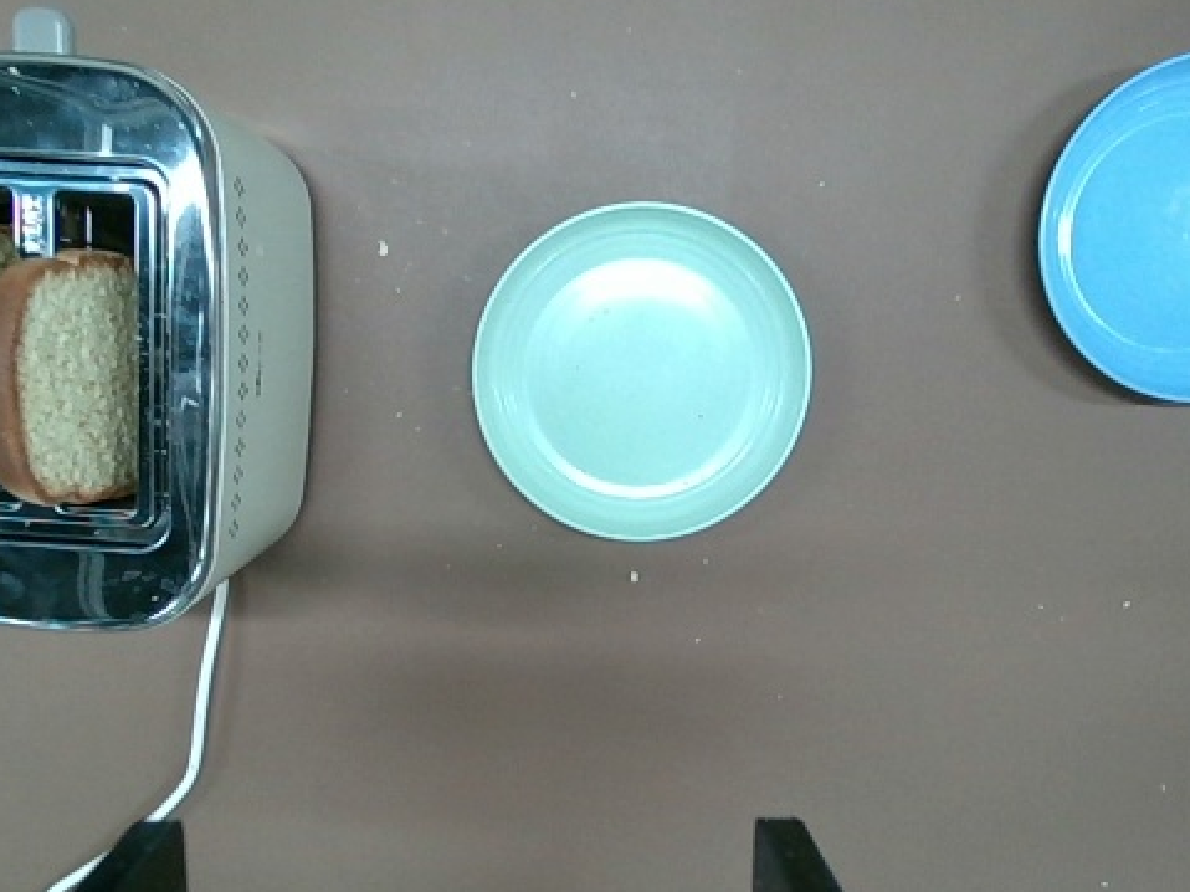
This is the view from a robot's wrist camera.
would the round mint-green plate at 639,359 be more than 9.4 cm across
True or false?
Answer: True
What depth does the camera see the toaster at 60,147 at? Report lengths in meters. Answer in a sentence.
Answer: Measured from the camera, the toaster at 60,147 is 0.397 m away.
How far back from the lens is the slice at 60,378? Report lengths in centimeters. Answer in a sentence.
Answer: The range from the camera to the slice at 60,378 is 39.1 cm.
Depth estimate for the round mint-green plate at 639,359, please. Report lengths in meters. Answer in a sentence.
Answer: The round mint-green plate at 639,359 appears at a camera distance of 0.581 m.
